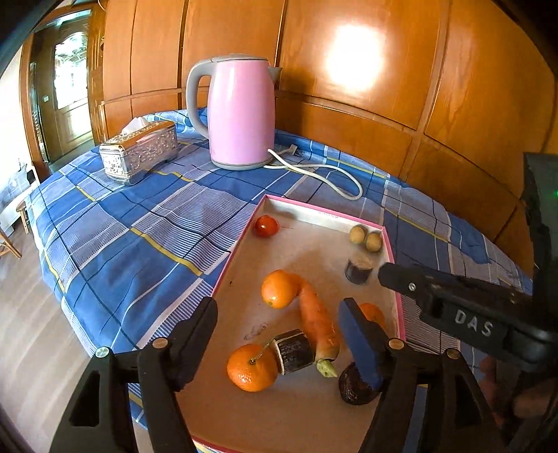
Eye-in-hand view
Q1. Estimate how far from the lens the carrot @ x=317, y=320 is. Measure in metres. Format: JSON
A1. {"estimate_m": 0.178}

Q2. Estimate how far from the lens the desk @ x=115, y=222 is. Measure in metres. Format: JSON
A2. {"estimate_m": 0.278}

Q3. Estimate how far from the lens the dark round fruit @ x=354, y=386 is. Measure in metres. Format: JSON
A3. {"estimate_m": 0.140}

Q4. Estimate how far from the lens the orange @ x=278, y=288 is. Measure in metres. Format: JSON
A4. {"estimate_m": 0.194}

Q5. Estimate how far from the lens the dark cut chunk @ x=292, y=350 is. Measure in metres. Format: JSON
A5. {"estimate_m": 0.150}

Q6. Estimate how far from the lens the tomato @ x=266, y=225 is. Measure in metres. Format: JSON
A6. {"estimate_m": 0.269}

